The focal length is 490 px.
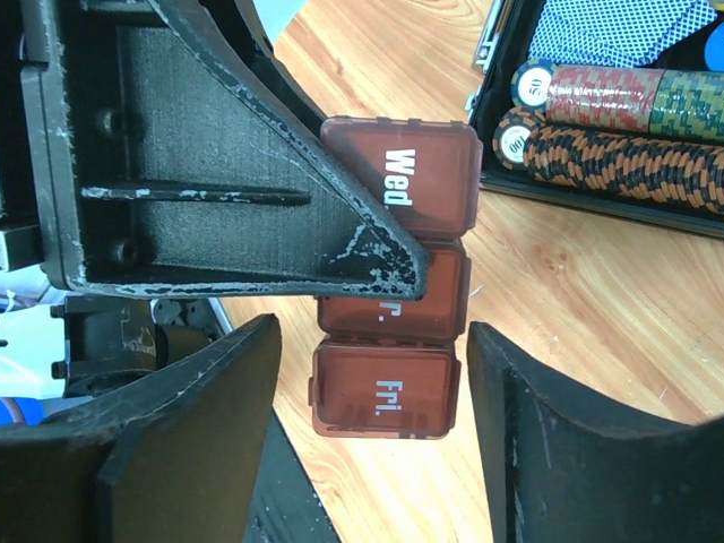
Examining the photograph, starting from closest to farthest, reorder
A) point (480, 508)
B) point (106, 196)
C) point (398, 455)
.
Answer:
point (106, 196)
point (480, 508)
point (398, 455)

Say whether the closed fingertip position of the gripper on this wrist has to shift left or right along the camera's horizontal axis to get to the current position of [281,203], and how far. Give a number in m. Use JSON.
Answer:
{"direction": "left", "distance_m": 0.022}

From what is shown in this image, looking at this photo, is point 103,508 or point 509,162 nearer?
point 103,508

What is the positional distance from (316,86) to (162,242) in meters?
0.43

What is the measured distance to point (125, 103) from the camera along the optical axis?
0.11 meters

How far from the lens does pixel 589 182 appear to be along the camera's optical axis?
1.008 ft

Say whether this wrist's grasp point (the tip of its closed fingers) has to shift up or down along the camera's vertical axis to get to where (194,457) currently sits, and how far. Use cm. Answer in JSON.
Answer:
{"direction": "down", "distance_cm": 1.8}

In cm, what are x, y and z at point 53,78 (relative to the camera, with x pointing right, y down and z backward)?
(-6.1, -3.9, -10.0)

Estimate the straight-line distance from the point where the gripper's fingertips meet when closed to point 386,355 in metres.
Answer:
0.02

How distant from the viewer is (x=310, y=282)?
119 mm

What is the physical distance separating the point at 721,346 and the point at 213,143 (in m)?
0.31

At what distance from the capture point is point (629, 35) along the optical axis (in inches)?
12.44

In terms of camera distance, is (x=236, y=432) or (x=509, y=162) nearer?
(x=236, y=432)

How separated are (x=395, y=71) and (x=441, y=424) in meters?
0.40

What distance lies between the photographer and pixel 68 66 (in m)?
0.10

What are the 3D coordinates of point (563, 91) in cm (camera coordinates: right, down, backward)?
(13.6, -12.1, -31.6)

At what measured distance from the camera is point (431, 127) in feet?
0.38

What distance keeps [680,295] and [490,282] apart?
0.13 meters

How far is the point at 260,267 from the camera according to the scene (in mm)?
122

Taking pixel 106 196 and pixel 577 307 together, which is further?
pixel 577 307

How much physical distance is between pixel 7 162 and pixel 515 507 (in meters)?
0.12

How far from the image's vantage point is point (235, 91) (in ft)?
0.34

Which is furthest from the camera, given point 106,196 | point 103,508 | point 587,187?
point 587,187

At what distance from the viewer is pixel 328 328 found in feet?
0.43

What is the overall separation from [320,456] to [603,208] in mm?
300

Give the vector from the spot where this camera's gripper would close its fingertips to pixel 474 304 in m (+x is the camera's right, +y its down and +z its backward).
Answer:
(0.084, 0.009, -0.221)

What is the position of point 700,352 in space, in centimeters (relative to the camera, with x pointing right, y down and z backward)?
(20.9, 5.0, -28.4)
